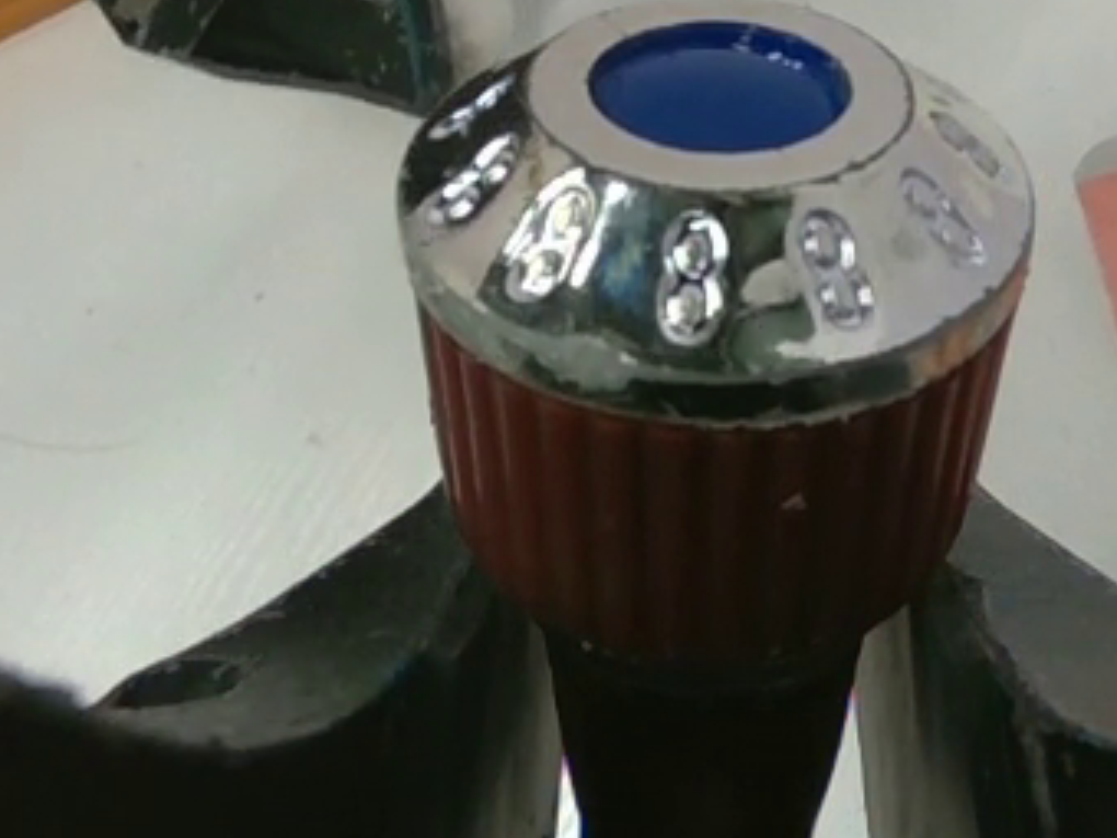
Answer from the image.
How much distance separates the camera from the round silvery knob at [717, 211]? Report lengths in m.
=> approximately 0.076 meters
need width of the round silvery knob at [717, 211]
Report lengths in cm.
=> approximately 3.4 centimeters
